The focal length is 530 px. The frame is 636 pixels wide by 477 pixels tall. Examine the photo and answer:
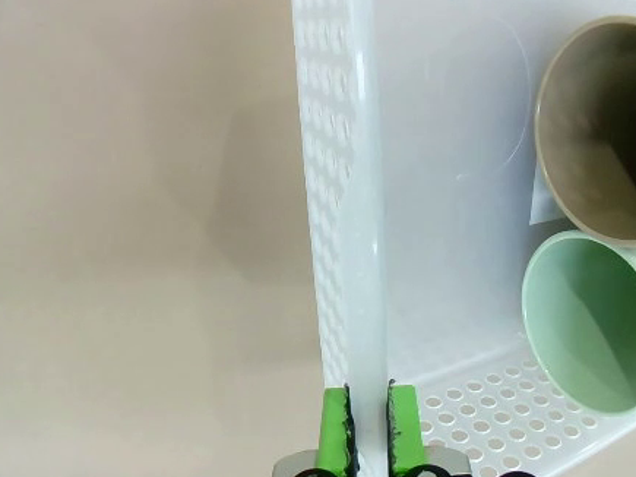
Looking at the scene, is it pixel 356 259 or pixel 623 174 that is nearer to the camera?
pixel 356 259

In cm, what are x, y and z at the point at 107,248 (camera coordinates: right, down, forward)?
(-10.0, 0.4, 23.9)

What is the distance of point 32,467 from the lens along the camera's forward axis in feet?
0.943

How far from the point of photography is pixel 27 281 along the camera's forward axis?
0.239 meters

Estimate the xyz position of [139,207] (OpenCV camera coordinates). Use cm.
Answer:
(-8.2, -1.5, 23.4)

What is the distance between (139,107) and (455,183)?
13.9cm

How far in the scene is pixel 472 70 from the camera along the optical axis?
0.201m

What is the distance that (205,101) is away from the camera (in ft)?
0.720

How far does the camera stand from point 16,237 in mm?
229

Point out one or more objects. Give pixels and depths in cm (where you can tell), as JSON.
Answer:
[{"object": "basket", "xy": [331, 198]}, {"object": "mint cup", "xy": [632, 308], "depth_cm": 22.5}]

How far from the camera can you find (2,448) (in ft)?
0.912

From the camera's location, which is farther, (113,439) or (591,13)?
(113,439)

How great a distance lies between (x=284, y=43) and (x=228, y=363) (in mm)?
164

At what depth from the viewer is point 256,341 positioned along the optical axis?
0.894 ft

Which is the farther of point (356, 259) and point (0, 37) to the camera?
point (0, 37)

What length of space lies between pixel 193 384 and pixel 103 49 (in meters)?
0.177

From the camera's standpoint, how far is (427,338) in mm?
238

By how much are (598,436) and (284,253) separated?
17.1 centimetres
